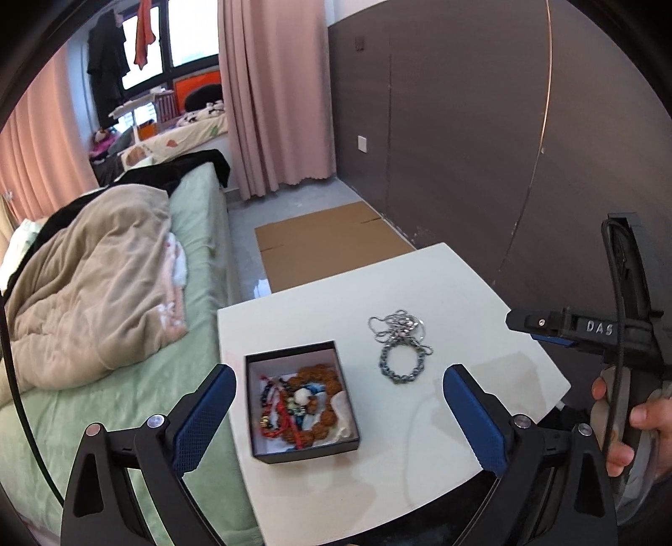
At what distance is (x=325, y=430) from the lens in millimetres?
242

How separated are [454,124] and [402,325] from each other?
75.9 centimetres

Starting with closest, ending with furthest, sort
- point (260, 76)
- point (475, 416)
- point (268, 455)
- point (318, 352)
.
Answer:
point (475, 416)
point (268, 455)
point (318, 352)
point (260, 76)

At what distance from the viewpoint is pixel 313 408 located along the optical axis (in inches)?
10.41

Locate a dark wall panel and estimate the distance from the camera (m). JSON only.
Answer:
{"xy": [483, 147], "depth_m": 0.618}

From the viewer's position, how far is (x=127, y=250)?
1.407ft

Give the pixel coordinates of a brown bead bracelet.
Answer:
[321,403]

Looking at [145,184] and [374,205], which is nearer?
[145,184]

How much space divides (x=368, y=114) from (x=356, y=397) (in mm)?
1358

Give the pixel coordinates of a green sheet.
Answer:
[105, 412]

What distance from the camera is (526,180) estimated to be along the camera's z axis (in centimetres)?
52.6

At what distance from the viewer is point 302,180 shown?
6.042ft

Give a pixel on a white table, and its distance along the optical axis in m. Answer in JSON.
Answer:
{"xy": [462, 303], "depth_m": 0.383}

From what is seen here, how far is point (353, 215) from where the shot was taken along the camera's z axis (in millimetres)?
1435

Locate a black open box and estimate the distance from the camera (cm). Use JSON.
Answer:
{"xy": [300, 402], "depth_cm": 26.3}

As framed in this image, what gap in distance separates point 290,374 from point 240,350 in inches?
3.41

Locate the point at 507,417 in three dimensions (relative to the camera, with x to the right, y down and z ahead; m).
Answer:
(0.057, 0.042, 0.065)

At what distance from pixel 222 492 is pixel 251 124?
5.440ft

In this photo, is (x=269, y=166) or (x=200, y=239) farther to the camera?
(x=269, y=166)

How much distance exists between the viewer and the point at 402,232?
1269 millimetres

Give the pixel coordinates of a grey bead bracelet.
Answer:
(401, 364)

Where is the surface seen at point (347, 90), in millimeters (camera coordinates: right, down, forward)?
(53, -1203, 1204)

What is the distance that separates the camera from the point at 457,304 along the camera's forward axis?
38.1cm
